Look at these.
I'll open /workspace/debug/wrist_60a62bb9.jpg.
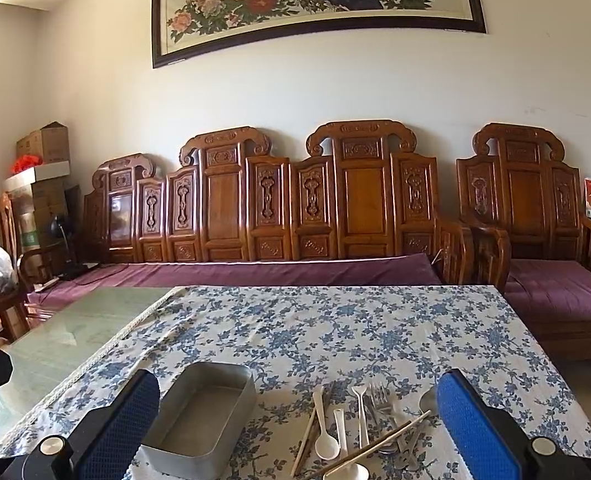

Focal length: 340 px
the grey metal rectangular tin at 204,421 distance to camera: 0.46 m.
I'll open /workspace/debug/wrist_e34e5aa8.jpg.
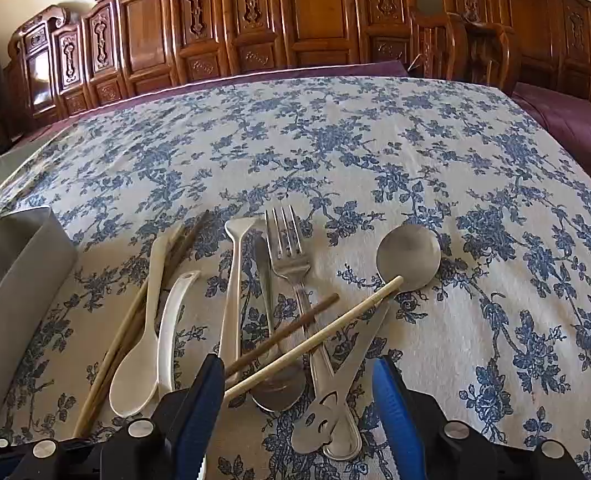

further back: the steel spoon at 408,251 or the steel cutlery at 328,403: The steel spoon.
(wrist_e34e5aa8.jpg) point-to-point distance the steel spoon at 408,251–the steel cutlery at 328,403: 0.11 m.
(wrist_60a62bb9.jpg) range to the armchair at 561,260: 1.26 m.
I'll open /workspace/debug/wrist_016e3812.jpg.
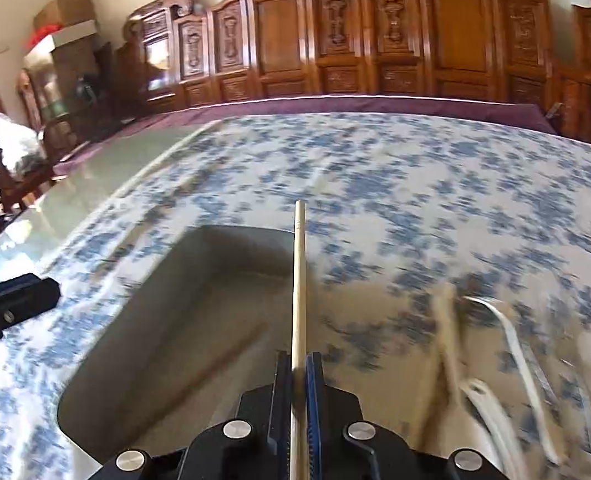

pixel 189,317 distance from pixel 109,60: 2.06 m.
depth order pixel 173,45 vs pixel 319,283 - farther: Pixel 173,45.
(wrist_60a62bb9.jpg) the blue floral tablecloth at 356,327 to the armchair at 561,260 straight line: 1.26 m.
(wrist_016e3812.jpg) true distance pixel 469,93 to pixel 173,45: 1.36 m.
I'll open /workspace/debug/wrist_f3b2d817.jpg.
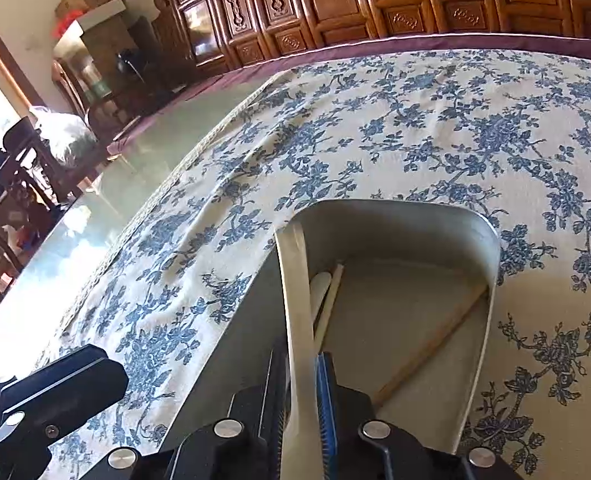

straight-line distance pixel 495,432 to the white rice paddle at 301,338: 0.11 m.
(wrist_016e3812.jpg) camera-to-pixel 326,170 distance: 0.46 m.
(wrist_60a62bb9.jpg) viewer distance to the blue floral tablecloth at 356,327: 0.73 m.
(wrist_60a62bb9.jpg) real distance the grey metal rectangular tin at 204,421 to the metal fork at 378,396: 0.28 m.
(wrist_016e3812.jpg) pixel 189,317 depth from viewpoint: 0.28 m.
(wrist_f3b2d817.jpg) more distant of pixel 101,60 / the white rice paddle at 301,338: Pixel 101,60.
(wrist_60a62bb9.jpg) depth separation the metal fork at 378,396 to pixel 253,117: 1.19 m.
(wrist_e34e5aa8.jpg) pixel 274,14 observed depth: 1.06 m.
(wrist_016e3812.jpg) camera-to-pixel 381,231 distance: 0.33 m.
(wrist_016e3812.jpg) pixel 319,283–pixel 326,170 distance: 0.21 m.
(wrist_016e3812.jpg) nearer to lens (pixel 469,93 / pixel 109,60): Pixel 469,93.
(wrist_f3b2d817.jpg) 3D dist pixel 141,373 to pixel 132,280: 0.12 m.
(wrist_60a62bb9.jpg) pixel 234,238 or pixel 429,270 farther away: Pixel 234,238.
